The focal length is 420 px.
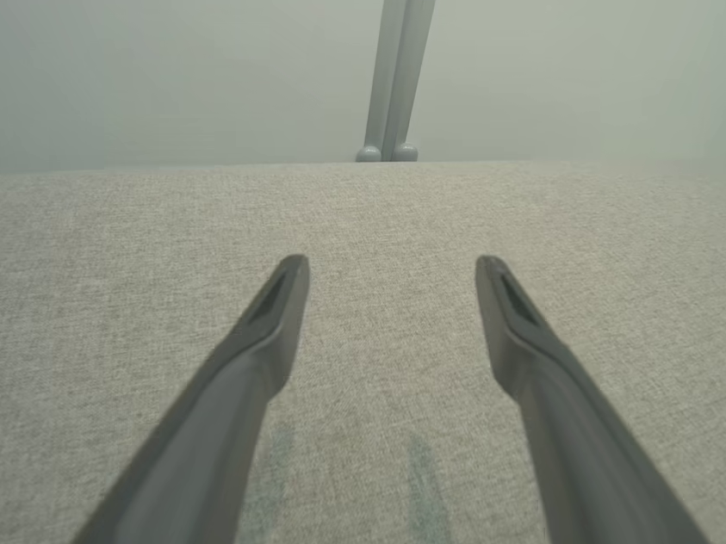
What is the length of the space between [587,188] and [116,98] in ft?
1.714

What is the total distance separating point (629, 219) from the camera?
302 mm

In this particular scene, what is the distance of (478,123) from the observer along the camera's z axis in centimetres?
67.5

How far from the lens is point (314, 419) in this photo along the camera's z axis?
0.151 m

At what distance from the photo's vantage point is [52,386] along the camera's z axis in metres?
0.148

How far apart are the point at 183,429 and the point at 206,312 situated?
12.1cm

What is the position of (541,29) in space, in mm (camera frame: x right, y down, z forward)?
(267, -364, 594)

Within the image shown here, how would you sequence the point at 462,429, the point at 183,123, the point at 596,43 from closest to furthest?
the point at 462,429 < the point at 183,123 < the point at 596,43

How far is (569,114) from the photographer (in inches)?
27.96

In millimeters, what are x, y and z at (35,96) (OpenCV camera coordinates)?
(-370, -198, 465)

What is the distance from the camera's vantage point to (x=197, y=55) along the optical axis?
0.486 m

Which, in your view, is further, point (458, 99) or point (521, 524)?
point (458, 99)

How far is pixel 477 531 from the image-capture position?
13.1 centimetres

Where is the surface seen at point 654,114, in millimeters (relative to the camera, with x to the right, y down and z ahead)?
(566, -304, 766)

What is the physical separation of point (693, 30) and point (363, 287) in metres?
0.847

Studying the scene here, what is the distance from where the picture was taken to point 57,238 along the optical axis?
20.7 cm

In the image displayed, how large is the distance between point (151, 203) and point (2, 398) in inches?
5.09

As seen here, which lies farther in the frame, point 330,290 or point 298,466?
point 330,290

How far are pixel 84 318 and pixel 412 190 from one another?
0.674 feet

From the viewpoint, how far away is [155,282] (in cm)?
19.1

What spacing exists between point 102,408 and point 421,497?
0.109 m

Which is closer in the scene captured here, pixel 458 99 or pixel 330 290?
pixel 330 290

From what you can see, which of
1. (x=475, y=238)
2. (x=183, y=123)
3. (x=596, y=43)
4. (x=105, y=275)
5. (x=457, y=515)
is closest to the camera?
(x=457, y=515)
